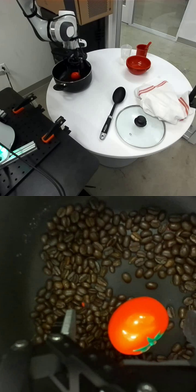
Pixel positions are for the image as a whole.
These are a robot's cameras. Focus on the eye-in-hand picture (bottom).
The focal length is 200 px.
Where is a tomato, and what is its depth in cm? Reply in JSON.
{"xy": [135, 316], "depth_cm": 17.5}
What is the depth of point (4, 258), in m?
0.18
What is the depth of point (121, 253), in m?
0.21
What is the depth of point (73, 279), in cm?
22.2
